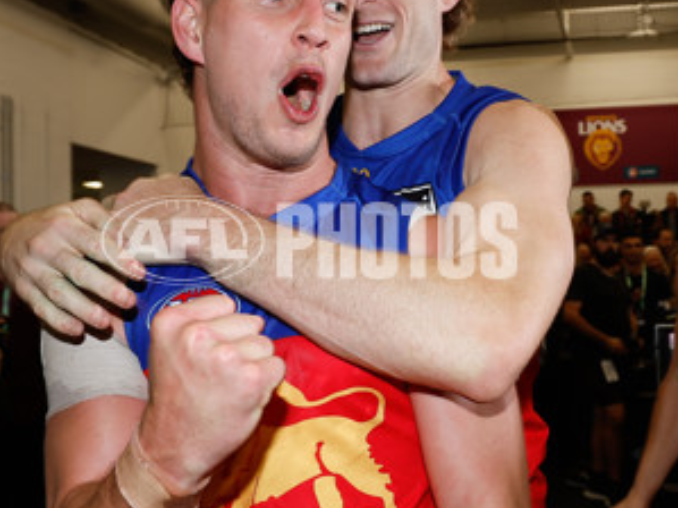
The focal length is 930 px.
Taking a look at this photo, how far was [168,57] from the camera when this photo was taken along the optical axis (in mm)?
14069

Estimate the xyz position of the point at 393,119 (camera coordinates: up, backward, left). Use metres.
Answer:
(0.29, -1.99, -0.12)

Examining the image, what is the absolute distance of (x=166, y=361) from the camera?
93 cm

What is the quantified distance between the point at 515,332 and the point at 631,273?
28.5ft

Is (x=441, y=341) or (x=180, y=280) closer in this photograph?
(x=441, y=341)

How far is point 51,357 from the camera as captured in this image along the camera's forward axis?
129cm

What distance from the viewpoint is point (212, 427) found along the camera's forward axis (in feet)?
3.02

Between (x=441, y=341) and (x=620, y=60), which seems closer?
(x=441, y=341)

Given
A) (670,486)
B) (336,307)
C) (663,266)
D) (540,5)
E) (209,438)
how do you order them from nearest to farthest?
(209,438)
(336,307)
(670,486)
(663,266)
(540,5)

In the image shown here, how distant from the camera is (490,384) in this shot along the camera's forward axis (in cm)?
110

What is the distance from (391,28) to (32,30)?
9.53 metres

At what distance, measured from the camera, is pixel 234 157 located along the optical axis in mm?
1469

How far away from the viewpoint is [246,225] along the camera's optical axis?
3.83ft

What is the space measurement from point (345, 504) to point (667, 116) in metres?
13.9

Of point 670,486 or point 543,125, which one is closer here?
point 543,125

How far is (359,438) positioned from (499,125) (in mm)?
596

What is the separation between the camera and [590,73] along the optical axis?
569 inches

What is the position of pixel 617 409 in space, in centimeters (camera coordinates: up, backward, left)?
(-118, -718, -213)

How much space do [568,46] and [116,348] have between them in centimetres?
1414

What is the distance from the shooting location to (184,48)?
1511 millimetres

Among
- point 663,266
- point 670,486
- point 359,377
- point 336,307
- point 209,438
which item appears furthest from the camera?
point 663,266

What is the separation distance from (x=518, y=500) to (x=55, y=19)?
10.8 m

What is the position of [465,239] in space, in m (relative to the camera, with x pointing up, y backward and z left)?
(0.02, -1.25, -0.17)
